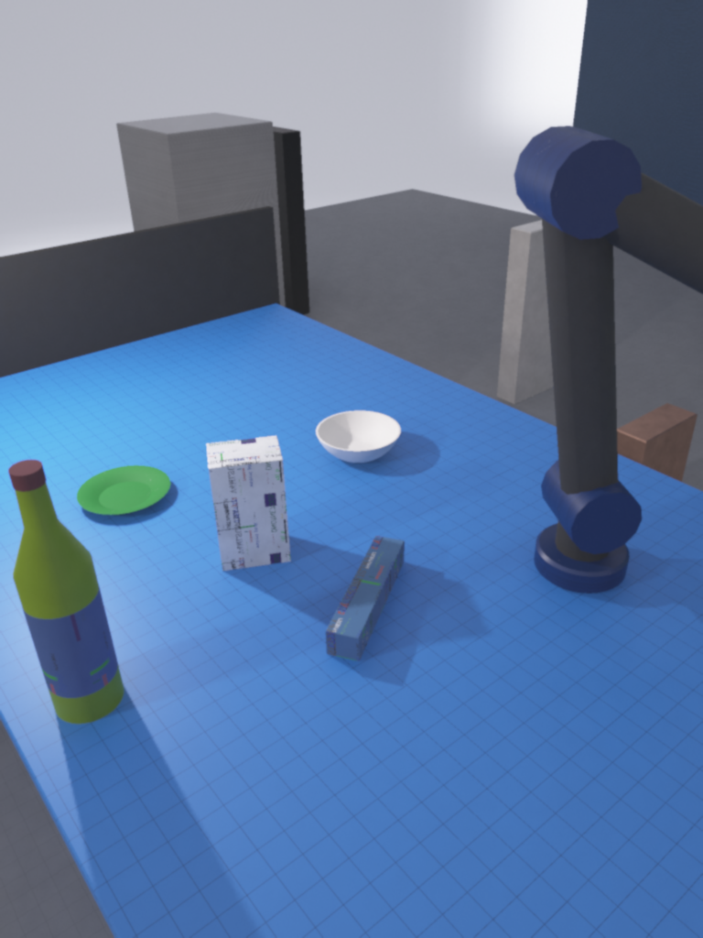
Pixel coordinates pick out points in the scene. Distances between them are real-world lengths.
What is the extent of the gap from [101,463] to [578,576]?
80.1 cm

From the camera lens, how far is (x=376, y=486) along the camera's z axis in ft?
4.040

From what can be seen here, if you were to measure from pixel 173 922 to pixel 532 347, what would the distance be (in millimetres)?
2741

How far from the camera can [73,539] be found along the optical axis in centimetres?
76.1

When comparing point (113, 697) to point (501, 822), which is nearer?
point (501, 822)

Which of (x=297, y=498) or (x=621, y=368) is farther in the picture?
(x=621, y=368)

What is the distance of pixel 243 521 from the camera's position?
102.1 centimetres

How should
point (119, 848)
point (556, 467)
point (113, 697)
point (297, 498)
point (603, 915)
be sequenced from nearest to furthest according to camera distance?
point (603, 915), point (119, 848), point (113, 697), point (556, 467), point (297, 498)

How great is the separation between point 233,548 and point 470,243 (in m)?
4.682

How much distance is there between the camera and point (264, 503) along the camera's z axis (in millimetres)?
1014

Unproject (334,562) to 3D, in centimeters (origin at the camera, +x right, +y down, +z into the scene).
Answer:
(-2.3, 13.0, 106.6)

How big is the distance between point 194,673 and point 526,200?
638 millimetres

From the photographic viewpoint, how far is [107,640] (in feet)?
2.685

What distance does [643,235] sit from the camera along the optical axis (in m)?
0.756

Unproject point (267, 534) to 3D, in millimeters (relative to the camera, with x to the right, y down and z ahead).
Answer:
(-113, 88, 1040)

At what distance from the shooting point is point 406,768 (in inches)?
30.60

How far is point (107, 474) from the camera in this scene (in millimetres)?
1256
